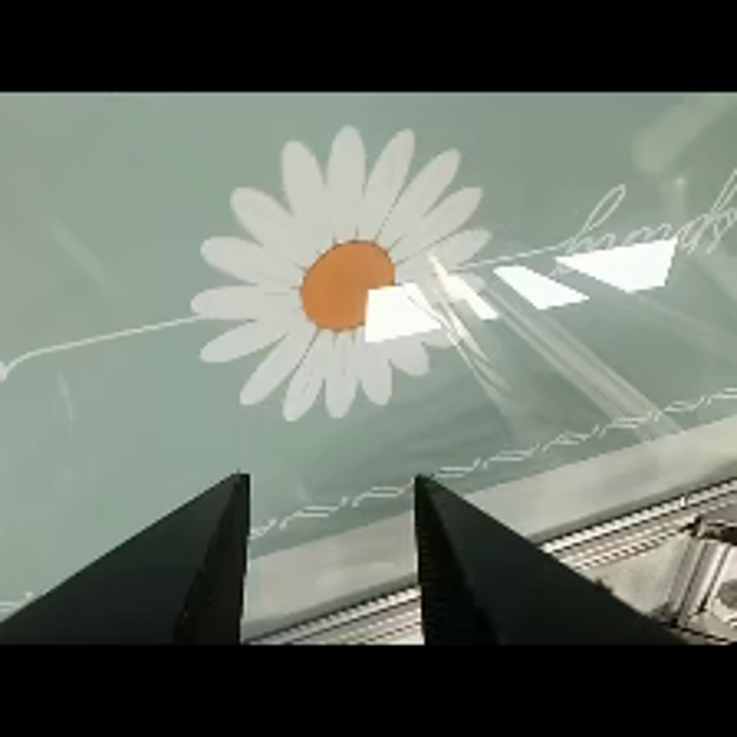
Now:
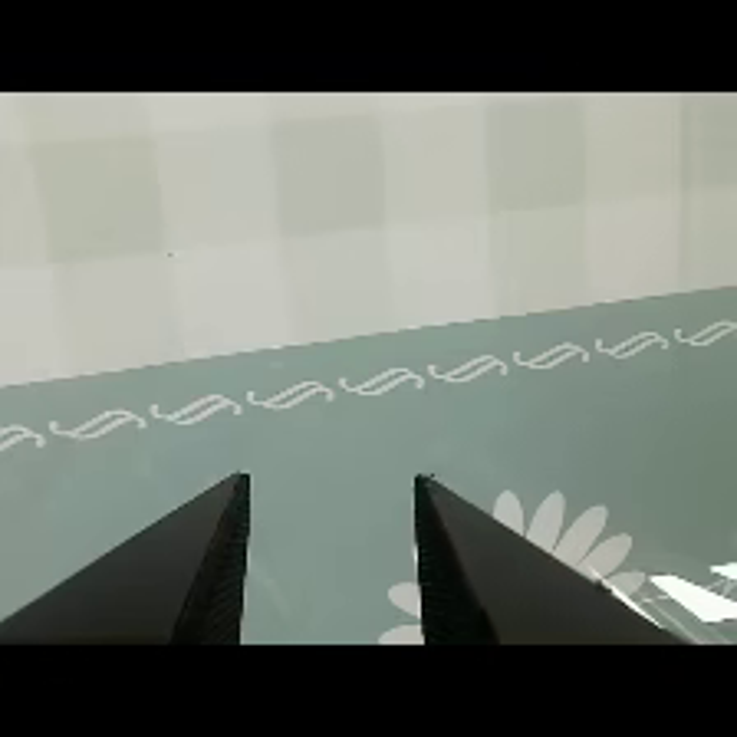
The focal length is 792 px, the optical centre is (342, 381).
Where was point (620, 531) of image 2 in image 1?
[469, 185]
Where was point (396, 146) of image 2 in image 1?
out of view
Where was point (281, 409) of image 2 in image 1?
out of view
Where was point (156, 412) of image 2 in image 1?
out of view
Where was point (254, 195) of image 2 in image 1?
out of view
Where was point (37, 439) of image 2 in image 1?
out of view
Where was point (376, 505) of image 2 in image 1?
[184, 140]
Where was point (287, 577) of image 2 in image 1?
[74, 229]
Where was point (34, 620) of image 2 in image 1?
on the gripper
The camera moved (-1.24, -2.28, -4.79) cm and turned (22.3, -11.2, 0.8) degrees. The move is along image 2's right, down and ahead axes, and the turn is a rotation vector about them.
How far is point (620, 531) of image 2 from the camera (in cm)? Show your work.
Match in image 1: (469, 185)
Lens distortion: small
Corrected for the turn = (469, 185) rotated by (-22.3, 11.2, -0.8) degrees = (632, 494)
Parallax in y = 494 - 531 = -37 px
Pixels from centre = 494 - 381 = 113 px
Depth = (focal length * move down - pixels from centre * move ahead) / parallax = (792 * (-2.28) - 113 * (-4.79)) / (-37) = (-1805.76 - (-541.27)) / (-37) = -1264.49 / (-37) = 34.2 cm
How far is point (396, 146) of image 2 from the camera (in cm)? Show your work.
Match in image 1: out of view, so can't triangulate
Estimated depth: about 27.8 cm
